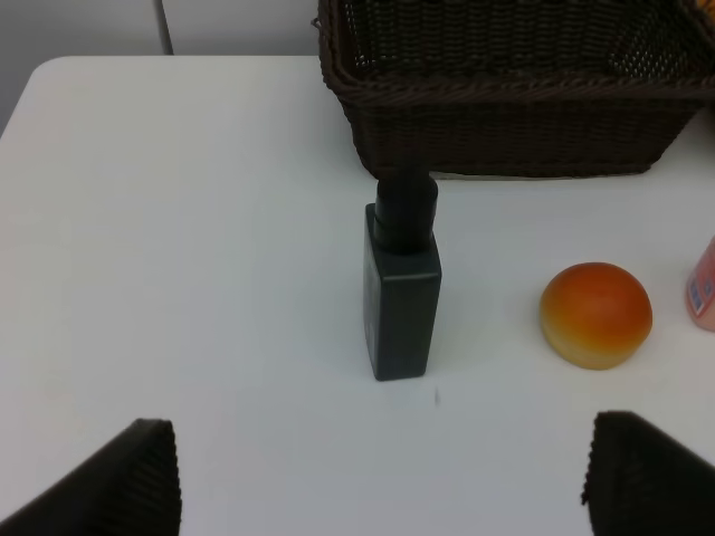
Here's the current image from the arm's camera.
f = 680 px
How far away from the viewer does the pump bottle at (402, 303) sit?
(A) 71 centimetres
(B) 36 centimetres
B
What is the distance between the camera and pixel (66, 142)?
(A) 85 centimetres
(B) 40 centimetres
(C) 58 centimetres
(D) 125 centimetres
C
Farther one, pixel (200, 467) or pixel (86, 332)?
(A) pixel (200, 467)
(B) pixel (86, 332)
B
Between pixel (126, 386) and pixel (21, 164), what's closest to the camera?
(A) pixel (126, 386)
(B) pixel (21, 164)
A
